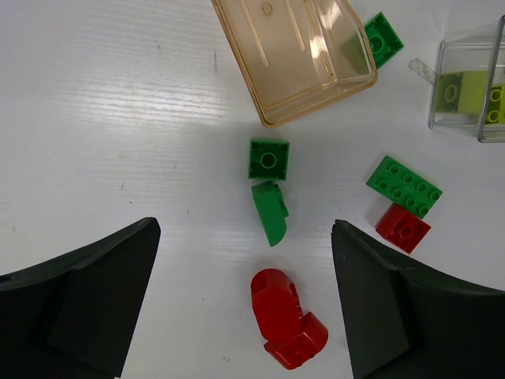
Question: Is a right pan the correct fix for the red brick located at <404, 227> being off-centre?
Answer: yes

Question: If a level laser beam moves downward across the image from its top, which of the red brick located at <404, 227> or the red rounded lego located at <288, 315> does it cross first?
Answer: the red brick

